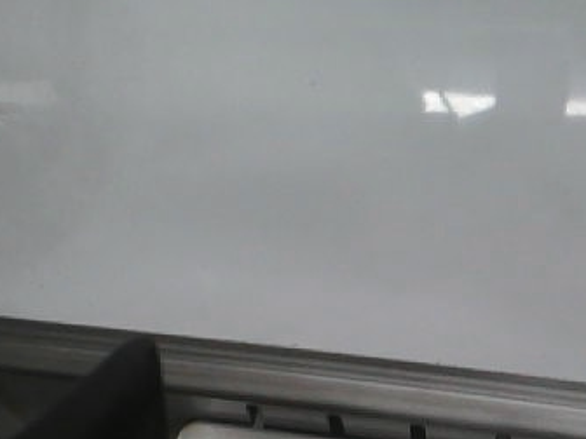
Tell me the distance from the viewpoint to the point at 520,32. The point at 520,32 sits about 25.6 cm away.
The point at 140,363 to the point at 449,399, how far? About 19.2 cm.
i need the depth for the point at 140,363 Close to 10.6 cm.
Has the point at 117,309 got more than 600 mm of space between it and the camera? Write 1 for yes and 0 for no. 0
